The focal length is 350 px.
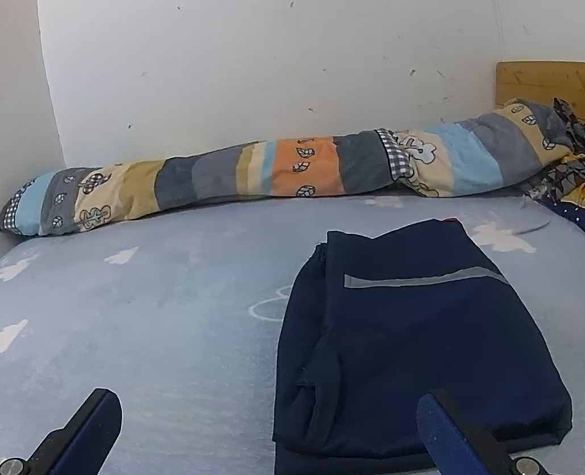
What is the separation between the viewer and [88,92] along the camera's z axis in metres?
1.228

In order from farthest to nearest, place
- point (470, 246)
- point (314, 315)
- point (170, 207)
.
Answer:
point (170, 207)
point (470, 246)
point (314, 315)

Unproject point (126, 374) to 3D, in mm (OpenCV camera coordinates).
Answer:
(-184, 147, 334)

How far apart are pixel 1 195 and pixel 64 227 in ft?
1.166

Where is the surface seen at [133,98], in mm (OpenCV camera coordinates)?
(-632, -597, 1259)

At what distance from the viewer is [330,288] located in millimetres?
361

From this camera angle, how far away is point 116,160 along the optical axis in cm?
135.6

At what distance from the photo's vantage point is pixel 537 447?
0.665 ft

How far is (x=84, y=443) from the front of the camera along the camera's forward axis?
0.227 feet

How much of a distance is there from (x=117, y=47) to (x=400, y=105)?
3.833 feet

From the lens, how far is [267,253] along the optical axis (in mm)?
583

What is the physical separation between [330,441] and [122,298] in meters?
0.412

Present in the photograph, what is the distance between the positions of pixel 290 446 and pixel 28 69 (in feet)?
5.322

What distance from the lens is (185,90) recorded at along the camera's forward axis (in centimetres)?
126.6

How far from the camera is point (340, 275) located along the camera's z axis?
0.381 m

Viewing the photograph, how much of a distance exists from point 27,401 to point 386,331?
40.9cm

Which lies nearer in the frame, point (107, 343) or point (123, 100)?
point (107, 343)

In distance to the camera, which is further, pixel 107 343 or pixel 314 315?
pixel 107 343

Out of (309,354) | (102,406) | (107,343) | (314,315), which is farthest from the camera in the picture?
(107,343)

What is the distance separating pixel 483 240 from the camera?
546 millimetres

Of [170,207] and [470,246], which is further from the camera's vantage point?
[170,207]

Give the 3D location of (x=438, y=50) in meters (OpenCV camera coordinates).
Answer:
(0.601, -0.790, 1.215)

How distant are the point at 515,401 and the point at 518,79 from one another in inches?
54.05
